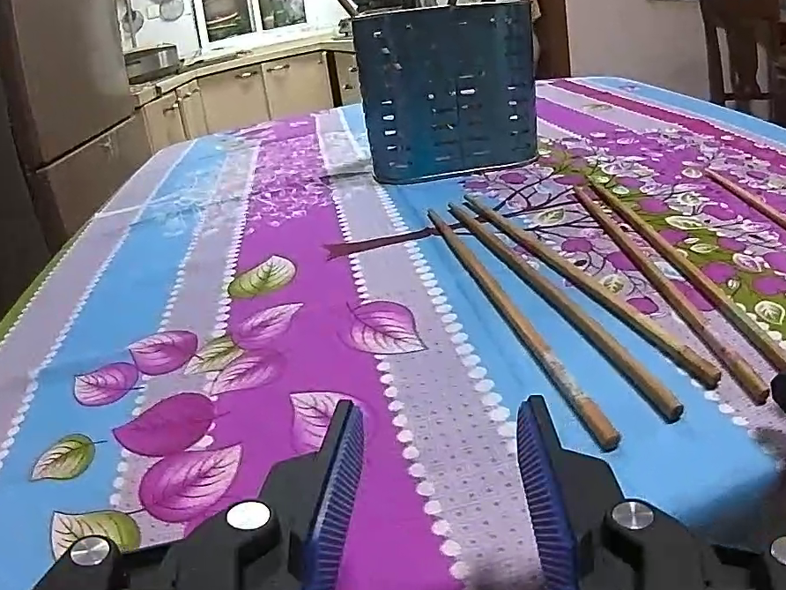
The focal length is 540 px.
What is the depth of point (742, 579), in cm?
6.1
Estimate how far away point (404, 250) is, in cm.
33.7
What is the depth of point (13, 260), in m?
0.773
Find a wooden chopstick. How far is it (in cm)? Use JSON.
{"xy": [582, 403], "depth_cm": 19.3}
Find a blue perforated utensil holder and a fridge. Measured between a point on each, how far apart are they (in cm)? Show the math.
Blue perforated utensil holder: at (446, 77), depth ≈ 41.8 cm
Fridge: at (20, 129), depth ≈ 69.9 cm
Difference in the image plane ≈ 72.1 cm
Depth difference = 69.9 - 41.8 = 28.1 cm
Distance = √(difference in the image plane² + depth difference²) = √(72.1² + 28.1²) = 77.4 cm
